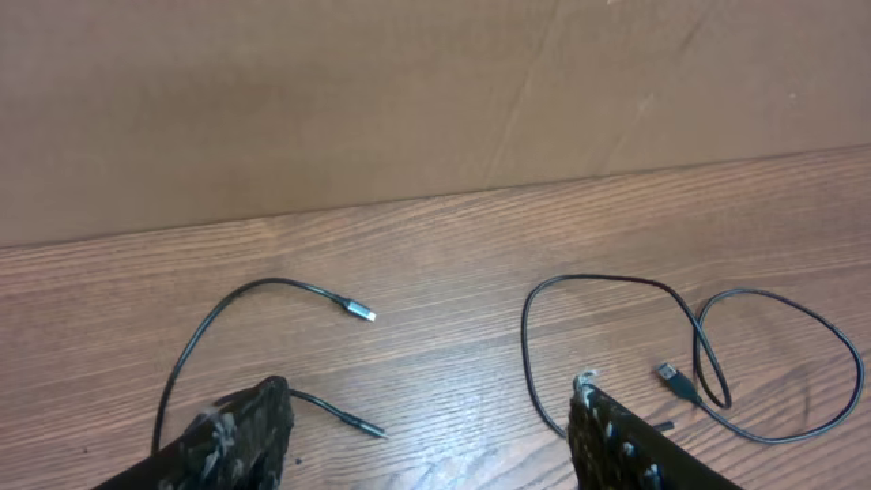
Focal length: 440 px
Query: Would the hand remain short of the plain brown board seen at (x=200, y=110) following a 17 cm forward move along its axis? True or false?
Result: true
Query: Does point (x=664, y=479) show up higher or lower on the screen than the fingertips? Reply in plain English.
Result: In the shot, point (x=664, y=479) appears lower than the fingertips.
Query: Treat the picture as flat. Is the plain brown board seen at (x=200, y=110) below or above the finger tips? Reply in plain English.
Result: In the picture, the plain brown board seen at (x=200, y=110) is above the finger tips.
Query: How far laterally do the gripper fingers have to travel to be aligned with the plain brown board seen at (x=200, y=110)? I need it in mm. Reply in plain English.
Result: Lining my fingers up with the plain brown board seen at (x=200, y=110) takes a sideways move of 171 mm to the left.
